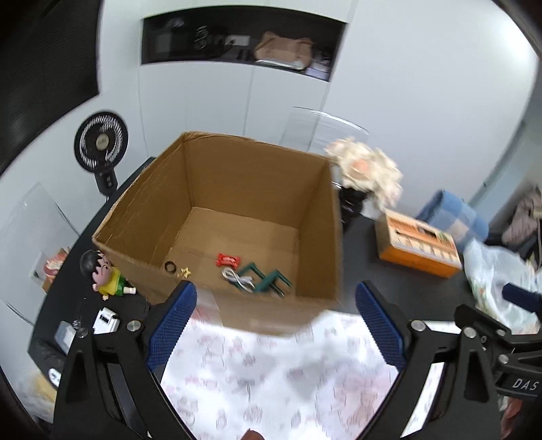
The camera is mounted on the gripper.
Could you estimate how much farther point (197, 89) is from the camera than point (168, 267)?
64.5 cm

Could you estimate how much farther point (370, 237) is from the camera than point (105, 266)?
28.3 cm

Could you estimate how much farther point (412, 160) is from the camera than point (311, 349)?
77.5 cm

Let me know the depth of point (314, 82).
92.2 cm

